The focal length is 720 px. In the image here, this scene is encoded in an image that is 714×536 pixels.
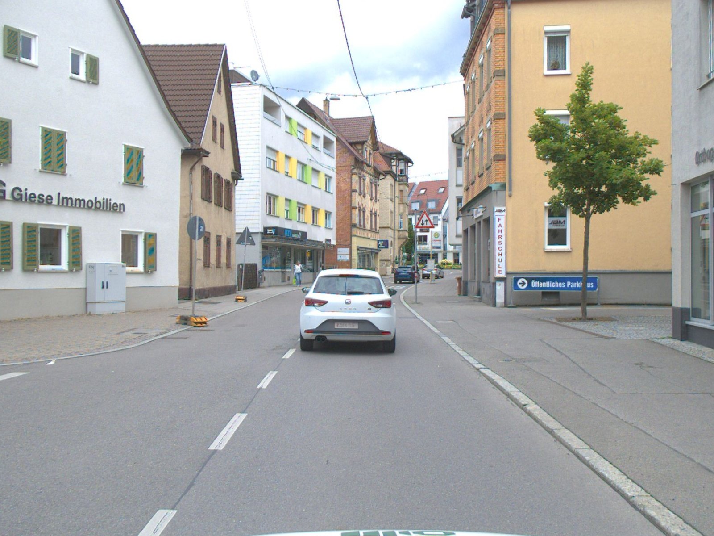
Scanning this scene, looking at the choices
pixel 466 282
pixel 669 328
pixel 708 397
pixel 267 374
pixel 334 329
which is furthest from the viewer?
pixel 466 282

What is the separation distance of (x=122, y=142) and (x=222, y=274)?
43.0 feet

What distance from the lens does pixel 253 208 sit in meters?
47.4

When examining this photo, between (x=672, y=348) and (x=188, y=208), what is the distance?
69.7 ft

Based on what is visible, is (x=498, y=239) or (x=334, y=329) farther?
(x=498, y=239)

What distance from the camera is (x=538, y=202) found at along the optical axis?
26666mm

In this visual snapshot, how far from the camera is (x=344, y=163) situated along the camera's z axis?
72.3m

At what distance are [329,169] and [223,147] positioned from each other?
29.0 metres

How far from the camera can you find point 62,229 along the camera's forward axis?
1990cm

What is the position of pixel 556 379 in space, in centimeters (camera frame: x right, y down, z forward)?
(265, 141, 956)

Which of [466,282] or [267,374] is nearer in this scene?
[267,374]

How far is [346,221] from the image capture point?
72.4 meters

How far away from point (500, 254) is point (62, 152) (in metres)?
15.3

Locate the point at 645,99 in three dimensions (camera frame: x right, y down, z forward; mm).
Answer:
(10521, -5844, 26194)

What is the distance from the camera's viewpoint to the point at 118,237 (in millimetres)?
21633

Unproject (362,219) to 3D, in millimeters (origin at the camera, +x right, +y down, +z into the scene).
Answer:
(577, -4737, 74597)

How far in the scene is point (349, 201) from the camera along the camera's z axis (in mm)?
72320

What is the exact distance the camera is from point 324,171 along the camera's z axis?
61.9 meters

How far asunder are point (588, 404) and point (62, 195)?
1642cm

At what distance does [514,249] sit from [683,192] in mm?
12921

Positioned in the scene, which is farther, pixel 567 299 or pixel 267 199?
pixel 267 199

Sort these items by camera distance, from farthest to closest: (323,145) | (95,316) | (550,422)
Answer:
(323,145), (95,316), (550,422)

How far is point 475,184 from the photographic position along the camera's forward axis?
32704mm
